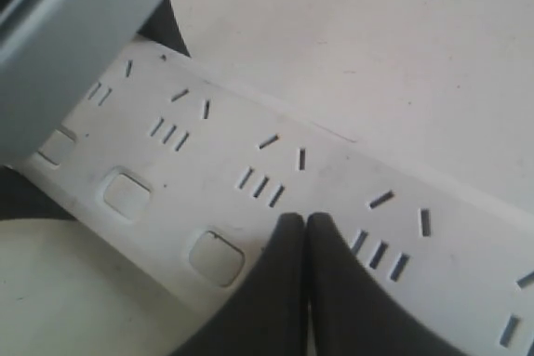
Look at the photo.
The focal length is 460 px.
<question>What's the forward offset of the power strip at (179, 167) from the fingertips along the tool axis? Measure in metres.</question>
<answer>Roughly 0.025 m</answer>
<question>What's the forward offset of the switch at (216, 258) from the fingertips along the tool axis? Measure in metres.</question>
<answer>Roughly 0.005 m</answer>
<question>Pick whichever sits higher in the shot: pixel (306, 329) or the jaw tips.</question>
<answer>The jaw tips</answer>
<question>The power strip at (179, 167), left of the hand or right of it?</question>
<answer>Left</answer>
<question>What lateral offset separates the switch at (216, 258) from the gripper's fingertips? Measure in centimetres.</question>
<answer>2.1 cm to the left</answer>
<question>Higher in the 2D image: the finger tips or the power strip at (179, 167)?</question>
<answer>The power strip at (179, 167)</answer>
